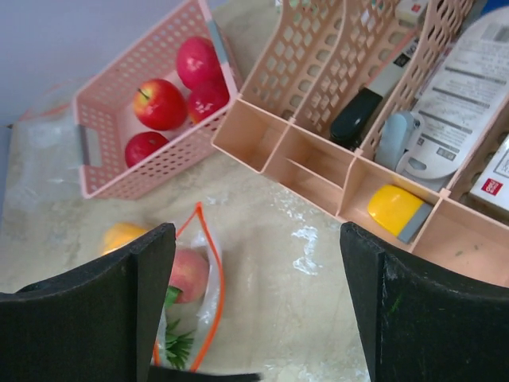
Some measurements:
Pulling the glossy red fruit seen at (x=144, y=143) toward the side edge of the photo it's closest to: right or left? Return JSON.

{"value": "left"}

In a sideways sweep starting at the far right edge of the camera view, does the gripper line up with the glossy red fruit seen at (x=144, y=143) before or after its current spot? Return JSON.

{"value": "after"}

